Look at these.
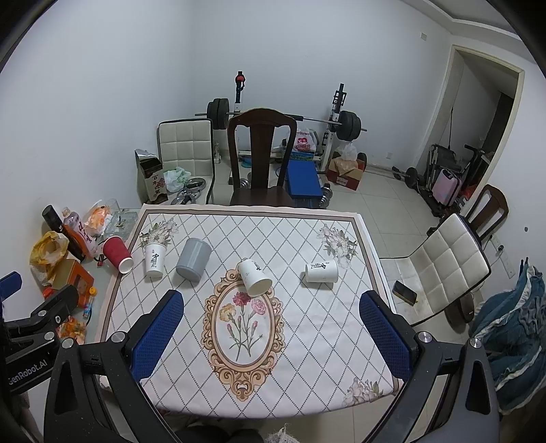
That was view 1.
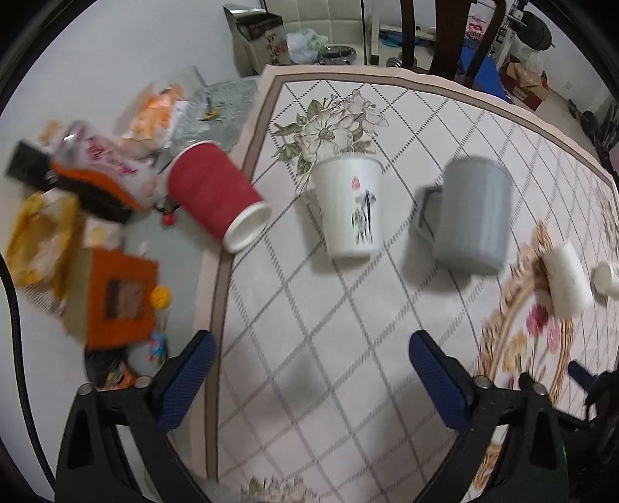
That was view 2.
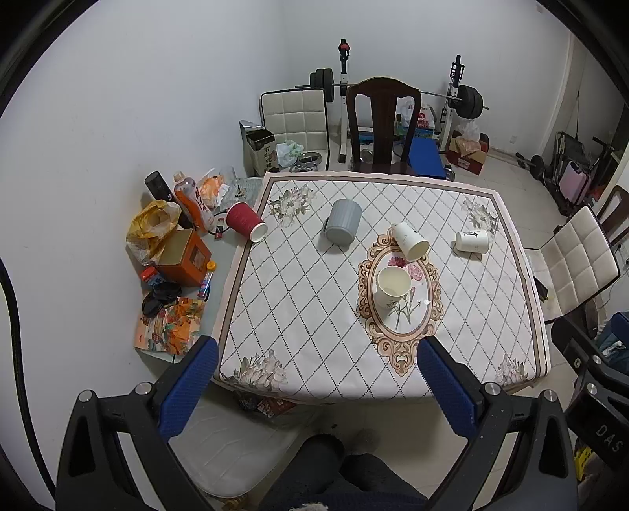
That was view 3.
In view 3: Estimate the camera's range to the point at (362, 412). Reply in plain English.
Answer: The camera sees the point at (362, 412) at a depth of 0.977 m.
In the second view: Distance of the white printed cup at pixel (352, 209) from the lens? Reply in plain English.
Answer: The camera is separated from the white printed cup at pixel (352, 209) by 0.200 m.
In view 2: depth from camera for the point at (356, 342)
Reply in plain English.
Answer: The point at (356, 342) is at a depth of 0.240 m.
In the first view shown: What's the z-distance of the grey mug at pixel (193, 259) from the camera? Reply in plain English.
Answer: The estimated depth of the grey mug at pixel (193, 259) from the camera is 0.542 m.
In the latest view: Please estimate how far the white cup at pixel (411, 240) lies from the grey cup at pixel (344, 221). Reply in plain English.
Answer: Taking depth into account, the white cup at pixel (411, 240) and the grey cup at pixel (344, 221) are 0.176 m apart.
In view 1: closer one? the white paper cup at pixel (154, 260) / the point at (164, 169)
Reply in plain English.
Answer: Between the white paper cup at pixel (154, 260) and the point at (164, 169), the one closer to the camera is the white paper cup at pixel (154, 260).
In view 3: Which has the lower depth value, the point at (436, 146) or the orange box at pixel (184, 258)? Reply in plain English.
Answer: Of the point at (436, 146) and the orange box at pixel (184, 258), nearest the camera position is the orange box at pixel (184, 258).
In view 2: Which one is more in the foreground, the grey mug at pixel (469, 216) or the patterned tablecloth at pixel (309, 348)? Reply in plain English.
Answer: Looking at the grey mug at pixel (469, 216) and the patterned tablecloth at pixel (309, 348), the camera sits closer to the grey mug.
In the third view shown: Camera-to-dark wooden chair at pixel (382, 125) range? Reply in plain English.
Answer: The dark wooden chair at pixel (382, 125) is at a depth of 1.157 m.
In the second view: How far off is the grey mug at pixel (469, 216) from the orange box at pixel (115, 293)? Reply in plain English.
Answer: Measured in 3D, the distance from the orange box at pixel (115, 293) to the grey mug at pixel (469, 216) is 0.384 m.
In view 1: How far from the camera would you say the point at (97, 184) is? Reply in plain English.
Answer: The estimated depth of the point at (97, 184) from the camera is 0.687 m.
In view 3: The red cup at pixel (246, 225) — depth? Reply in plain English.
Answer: The distance between the lens and the red cup at pixel (246, 225) is 0.634 m.
